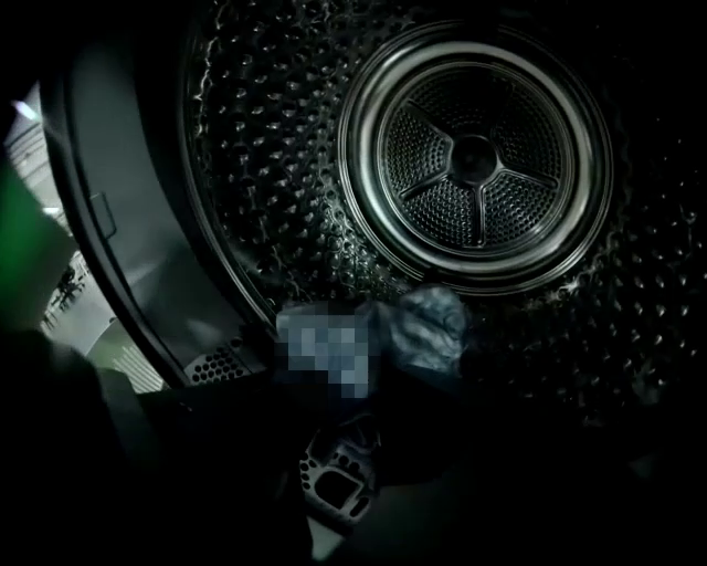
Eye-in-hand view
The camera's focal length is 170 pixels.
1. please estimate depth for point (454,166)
26.3 cm
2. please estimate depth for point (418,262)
37.1 cm
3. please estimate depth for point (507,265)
28.8 cm
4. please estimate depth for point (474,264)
32.6 cm
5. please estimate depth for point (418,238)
37.1 cm
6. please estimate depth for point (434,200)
32.0 cm
